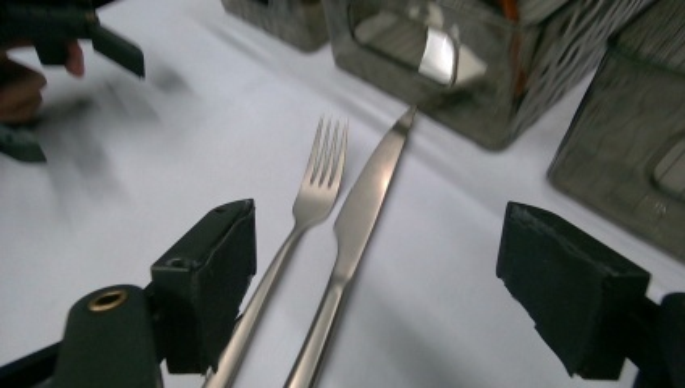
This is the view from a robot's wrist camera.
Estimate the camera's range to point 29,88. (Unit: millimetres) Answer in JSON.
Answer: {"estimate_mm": 274}
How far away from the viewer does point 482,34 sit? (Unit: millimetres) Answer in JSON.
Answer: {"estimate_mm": 154}
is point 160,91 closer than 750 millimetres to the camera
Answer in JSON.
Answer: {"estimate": true}
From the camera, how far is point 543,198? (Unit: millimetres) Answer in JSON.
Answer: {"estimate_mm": 176}
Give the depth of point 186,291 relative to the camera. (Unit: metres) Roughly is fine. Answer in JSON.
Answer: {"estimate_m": 0.06}
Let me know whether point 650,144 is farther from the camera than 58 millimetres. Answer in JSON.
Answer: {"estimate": true}
